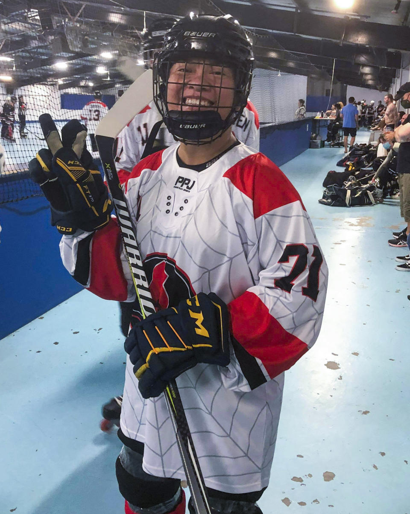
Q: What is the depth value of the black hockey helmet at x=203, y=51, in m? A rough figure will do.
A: Somewhere near 1.39 m.
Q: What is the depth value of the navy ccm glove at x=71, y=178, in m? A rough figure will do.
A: Somewhere near 1.45 m.
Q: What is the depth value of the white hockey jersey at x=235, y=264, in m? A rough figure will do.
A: Somewhere near 1.44 m.
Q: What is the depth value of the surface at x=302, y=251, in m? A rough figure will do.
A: Somewhere near 1.37 m.
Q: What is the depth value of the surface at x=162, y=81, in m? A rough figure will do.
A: Somewhere near 1.45 m.
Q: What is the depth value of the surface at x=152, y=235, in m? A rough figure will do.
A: Somewhere near 1.55 m.
